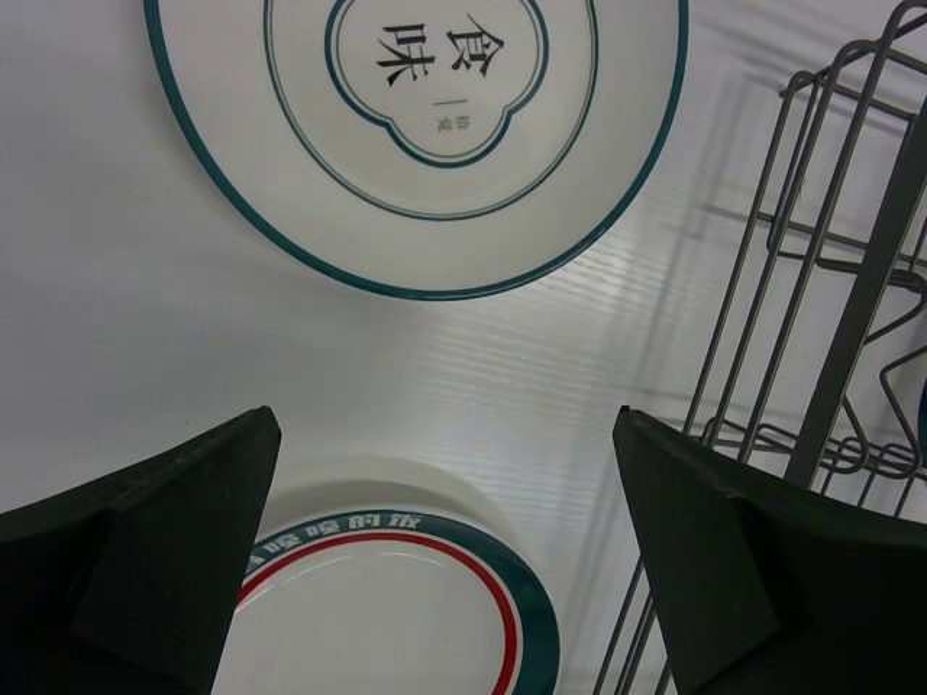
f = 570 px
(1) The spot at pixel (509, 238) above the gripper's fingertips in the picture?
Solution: Yes.
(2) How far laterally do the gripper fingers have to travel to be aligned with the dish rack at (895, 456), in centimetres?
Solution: Probably 26.5 centimetres to the right.
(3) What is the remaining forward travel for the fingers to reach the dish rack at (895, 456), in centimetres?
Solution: 8.4 centimetres ahead.
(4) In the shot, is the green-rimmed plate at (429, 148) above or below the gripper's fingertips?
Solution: The green-rimmed plate at (429, 148) appears above the gripper's fingertips in the shot.
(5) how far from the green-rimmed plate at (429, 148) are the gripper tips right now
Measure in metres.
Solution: That's about 0.130 metres.
